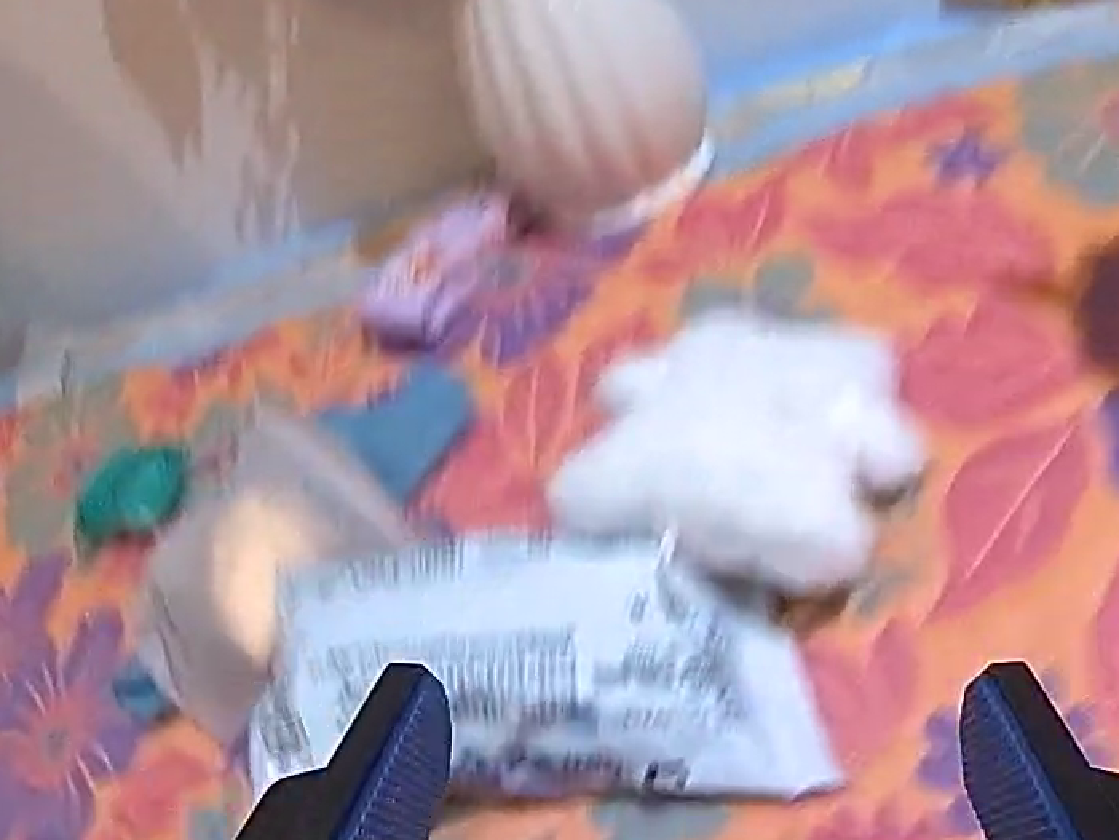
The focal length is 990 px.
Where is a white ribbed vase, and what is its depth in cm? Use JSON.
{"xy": [585, 80], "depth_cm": 33.5}
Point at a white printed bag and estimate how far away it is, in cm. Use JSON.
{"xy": [529, 671], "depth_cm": 19.9}
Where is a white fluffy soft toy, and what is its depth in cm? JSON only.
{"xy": [752, 447], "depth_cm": 22.2}
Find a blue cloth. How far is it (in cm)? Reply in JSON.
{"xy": [409, 431], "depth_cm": 33.1}
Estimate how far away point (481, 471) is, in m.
0.311
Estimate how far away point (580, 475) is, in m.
0.227
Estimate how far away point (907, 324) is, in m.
0.290
